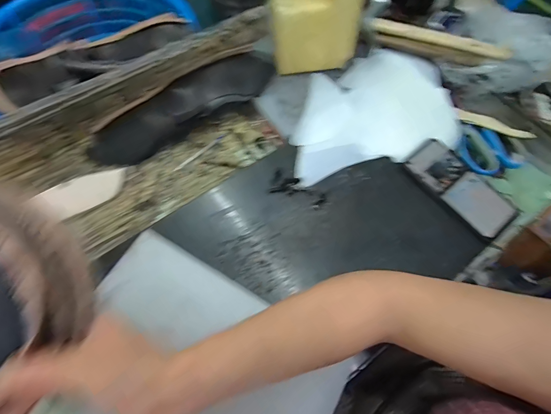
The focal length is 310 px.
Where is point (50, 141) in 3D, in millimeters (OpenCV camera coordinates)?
(-344, -100, 480)

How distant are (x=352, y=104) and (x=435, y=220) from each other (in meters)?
0.22

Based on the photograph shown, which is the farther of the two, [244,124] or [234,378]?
[244,124]

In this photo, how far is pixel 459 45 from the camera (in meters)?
0.51

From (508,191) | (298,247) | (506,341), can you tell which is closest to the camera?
(506,341)

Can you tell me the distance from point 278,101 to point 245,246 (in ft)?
0.81

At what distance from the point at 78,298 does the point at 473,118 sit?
590 mm

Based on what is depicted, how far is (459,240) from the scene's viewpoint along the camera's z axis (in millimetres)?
435

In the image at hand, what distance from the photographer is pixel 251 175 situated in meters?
0.47

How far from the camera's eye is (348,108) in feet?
1.68

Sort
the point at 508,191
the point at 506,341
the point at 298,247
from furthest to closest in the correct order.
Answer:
1. the point at 508,191
2. the point at 298,247
3. the point at 506,341

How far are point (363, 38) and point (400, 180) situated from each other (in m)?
0.26

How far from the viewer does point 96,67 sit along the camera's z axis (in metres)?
0.64

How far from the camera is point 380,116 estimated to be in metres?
0.50

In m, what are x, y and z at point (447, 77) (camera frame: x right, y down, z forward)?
(0.278, -0.208, 0.508)

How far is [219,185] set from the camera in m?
0.48

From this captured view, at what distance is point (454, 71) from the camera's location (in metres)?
0.50

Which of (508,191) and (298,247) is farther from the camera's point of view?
(508,191)

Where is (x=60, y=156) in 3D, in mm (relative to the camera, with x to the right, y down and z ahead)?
(-352, -83, 517)

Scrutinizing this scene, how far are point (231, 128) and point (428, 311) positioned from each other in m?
0.41

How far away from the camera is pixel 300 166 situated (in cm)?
47.3

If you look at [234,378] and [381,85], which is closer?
[234,378]

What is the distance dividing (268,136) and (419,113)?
0.804 ft
